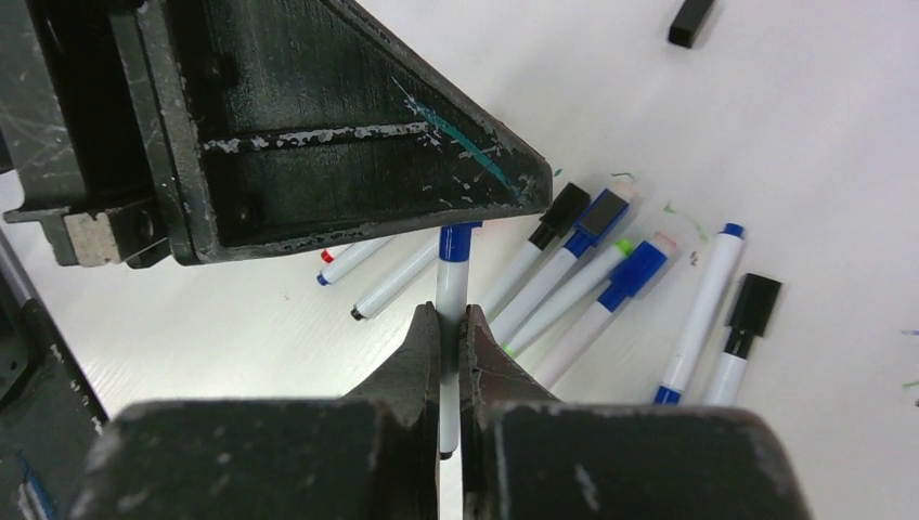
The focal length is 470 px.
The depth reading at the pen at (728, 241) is 7.6 inches.
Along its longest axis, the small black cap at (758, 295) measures 0.9 inches.
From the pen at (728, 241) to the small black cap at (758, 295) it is 1.0 inches.
